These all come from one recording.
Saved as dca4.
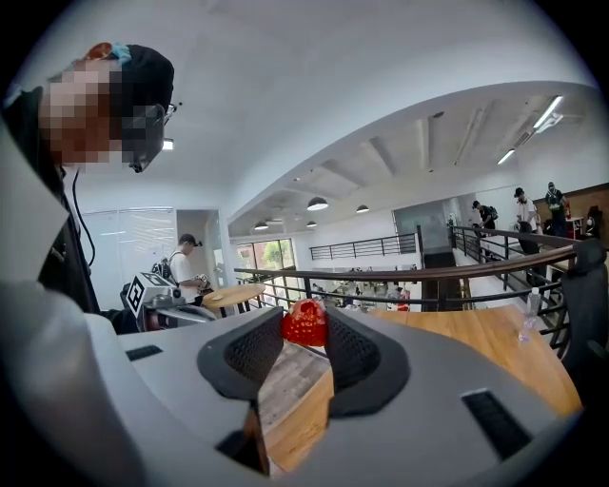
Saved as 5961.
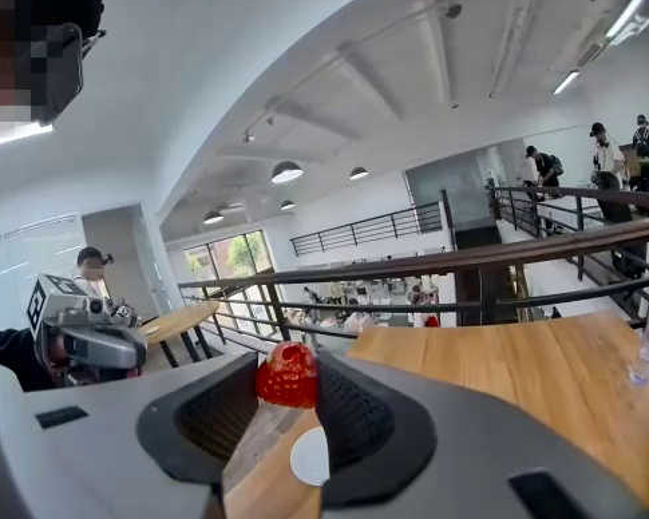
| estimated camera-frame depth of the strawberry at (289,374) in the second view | 10 cm |
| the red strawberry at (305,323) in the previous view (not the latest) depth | 10 cm |
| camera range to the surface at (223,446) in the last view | 6 cm |
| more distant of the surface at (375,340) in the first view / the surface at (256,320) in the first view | the surface at (256,320) in the first view |
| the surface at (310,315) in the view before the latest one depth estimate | 10 cm |
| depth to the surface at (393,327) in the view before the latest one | 7 cm |
